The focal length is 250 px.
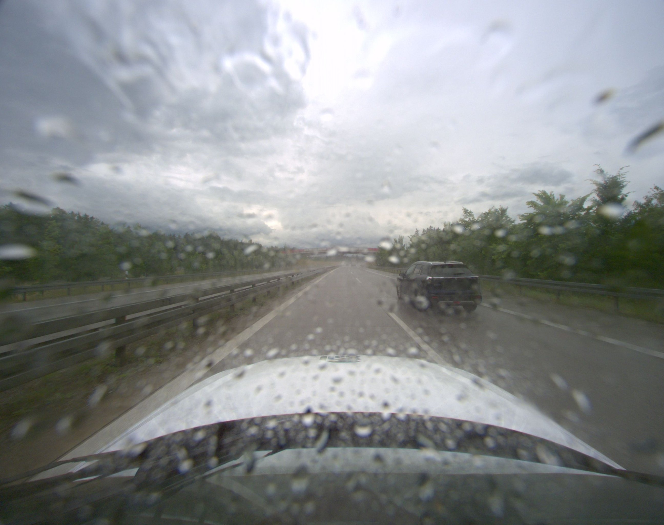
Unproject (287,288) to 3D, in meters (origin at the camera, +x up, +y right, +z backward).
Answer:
(-1.68, -3.05, -15.56)

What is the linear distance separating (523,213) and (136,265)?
31.1m

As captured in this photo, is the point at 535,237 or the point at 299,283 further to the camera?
the point at 299,283

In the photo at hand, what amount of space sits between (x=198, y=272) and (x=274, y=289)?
22748 mm

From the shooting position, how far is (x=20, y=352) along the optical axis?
2.90m

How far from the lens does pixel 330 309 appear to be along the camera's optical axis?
8.13 metres

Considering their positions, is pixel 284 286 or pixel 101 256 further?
pixel 101 256

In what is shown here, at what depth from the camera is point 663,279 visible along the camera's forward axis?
8.82 m

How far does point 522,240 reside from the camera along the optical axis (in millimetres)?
14843

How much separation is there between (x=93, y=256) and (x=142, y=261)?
4.96 m

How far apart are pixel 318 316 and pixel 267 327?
1.59 m

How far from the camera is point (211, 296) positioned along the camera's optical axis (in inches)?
213

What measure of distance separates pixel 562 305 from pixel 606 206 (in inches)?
235

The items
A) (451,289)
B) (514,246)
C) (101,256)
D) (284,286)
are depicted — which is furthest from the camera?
(101,256)

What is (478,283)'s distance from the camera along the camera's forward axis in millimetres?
16091

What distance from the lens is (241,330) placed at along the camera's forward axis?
5679 mm

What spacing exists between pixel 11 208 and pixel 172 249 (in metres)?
62.0

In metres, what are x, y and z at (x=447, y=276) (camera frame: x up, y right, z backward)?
(-0.36, 2.58, -5.80)

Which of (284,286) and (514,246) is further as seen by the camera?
(284,286)

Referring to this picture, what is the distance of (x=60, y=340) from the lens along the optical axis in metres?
3.35

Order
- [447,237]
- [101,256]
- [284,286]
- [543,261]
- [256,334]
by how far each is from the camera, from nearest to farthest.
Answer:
1. [256,334]
2. [543,261]
3. [284,286]
4. [101,256]
5. [447,237]

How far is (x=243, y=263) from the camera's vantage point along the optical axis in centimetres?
4739

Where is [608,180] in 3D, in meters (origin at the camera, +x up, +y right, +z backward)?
(3.52, 12.09, -11.05)
